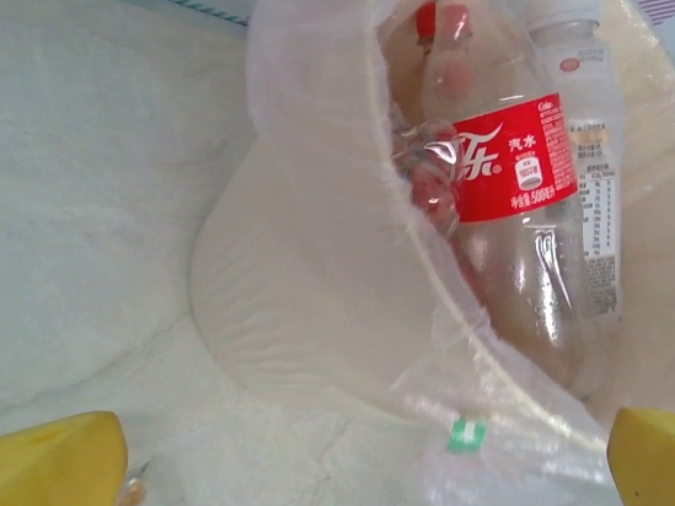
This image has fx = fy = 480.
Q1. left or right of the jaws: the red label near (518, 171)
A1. right

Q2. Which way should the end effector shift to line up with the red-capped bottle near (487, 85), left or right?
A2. right

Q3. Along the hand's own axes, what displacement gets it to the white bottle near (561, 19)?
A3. 11.5 centimeters to the right / 7.3 centimeters up / 23.9 centimeters forward.

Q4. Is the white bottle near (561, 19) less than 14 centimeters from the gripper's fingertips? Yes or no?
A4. No.

